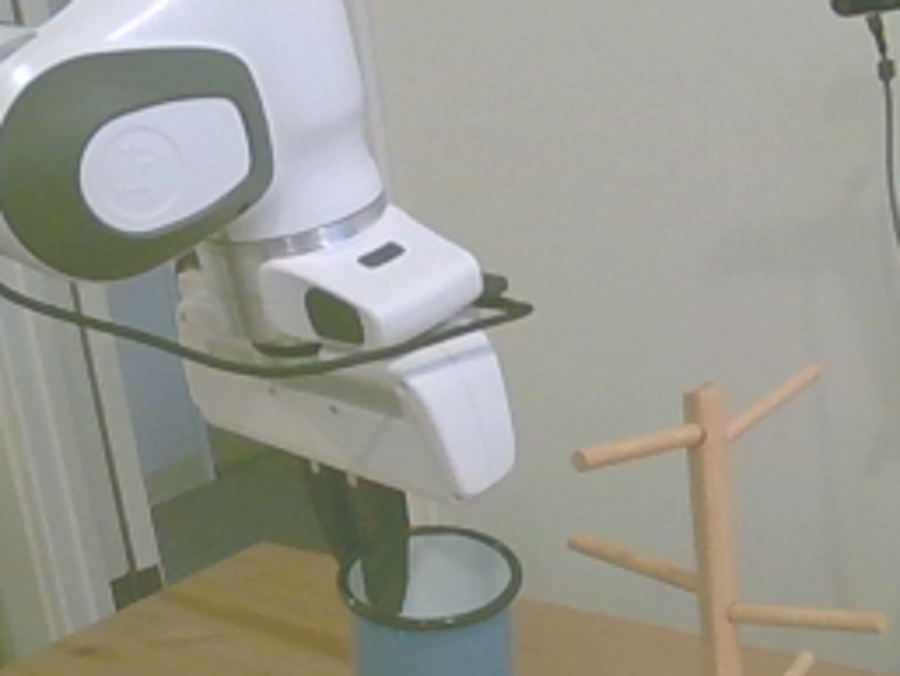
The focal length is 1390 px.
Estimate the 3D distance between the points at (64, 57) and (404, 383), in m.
0.18
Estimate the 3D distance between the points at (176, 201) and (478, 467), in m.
0.17
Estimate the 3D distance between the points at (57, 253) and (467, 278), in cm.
16.8
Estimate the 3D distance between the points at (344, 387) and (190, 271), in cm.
12.6
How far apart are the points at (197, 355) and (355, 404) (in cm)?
11.9
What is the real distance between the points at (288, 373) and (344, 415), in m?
0.04
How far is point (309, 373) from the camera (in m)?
0.64
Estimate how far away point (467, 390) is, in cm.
58.4
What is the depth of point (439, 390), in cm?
57.4
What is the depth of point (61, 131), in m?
0.49
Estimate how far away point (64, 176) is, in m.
0.50
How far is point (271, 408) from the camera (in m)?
0.67
